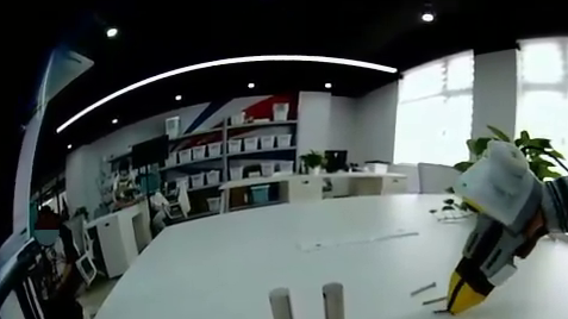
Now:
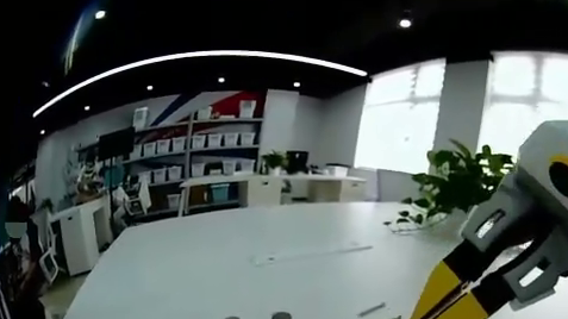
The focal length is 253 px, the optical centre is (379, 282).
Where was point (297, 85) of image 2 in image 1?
[328, 86]
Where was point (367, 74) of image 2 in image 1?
[397, 71]
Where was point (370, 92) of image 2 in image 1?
[403, 88]
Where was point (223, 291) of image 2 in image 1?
[269, 274]
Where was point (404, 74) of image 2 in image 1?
[434, 68]
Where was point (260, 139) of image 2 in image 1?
[296, 141]
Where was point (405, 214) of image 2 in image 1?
[450, 202]
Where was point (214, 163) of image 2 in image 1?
[253, 166]
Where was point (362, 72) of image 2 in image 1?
[392, 68]
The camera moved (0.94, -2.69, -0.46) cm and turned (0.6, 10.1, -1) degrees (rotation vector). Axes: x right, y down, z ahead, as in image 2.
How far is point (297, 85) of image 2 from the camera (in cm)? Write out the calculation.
Same point in image 1: (328, 86)
Lens distortion: too large to triangulate
Depth by eye: about 404.7 cm
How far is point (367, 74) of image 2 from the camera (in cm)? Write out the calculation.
Same point in image 1: (397, 71)
Lens distortion: too large to triangulate
Depth by eye: about 340.1 cm
